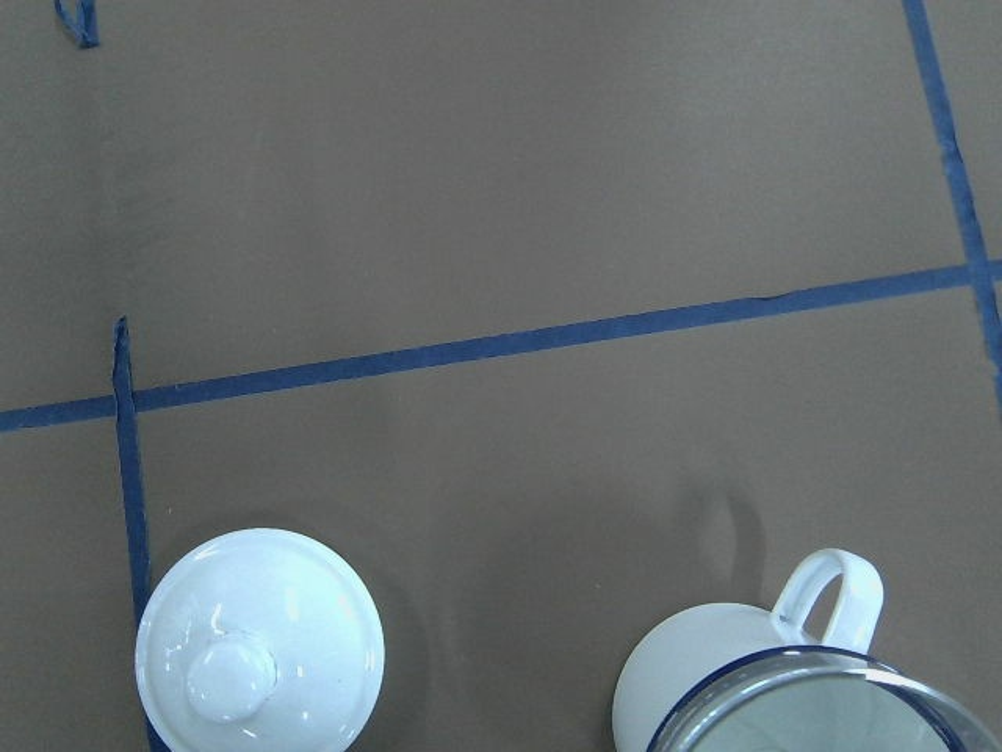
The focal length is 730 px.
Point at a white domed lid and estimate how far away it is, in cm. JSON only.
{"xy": [259, 643], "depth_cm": 28.7}
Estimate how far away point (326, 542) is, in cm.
33.0
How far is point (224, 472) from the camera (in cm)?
33.4
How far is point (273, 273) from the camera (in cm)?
34.1
